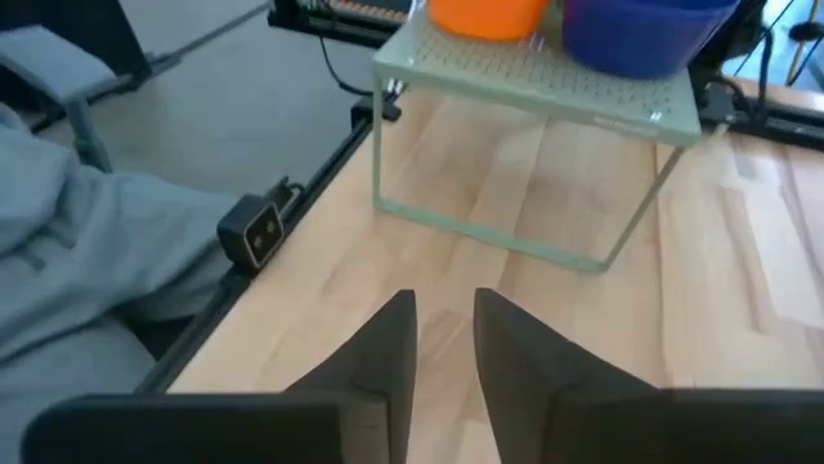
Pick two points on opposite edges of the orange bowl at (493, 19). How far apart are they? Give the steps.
Physical span ≈ 8.6 cm
Edges: (434, 20), (540, 20)
Apparent span = 540 - 434 = 106 px
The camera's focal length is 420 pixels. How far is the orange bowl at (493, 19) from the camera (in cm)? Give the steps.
Distance = focal length · physical span / apparent span = 420 · 8.6 / 106 = 34.1 cm
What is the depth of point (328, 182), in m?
0.451
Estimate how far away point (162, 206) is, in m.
0.646
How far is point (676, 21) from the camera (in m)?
0.273
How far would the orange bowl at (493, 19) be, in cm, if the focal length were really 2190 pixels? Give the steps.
Distance = focal length · physical span / apparent span = 2190 · 8.6 / 106 = 177.7 cm
